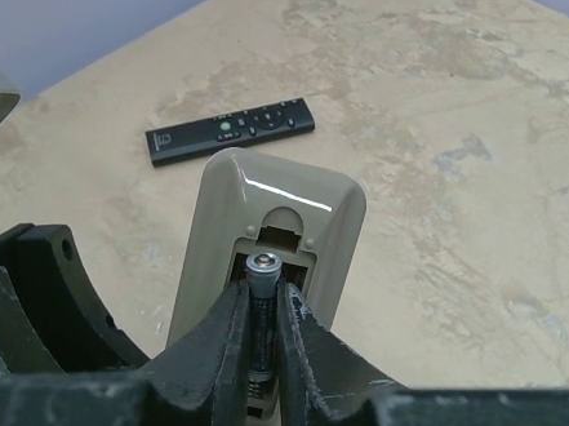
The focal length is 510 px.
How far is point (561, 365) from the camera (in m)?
0.346
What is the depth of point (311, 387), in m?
0.074
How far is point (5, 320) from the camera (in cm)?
12.8
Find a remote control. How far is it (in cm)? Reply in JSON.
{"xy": [241, 128], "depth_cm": 45.6}
